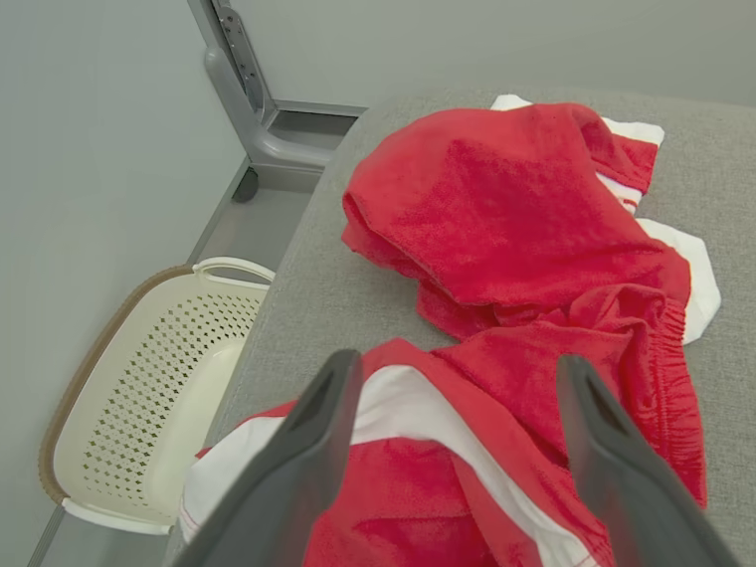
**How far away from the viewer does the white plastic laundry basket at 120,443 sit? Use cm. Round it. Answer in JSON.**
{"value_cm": 56}

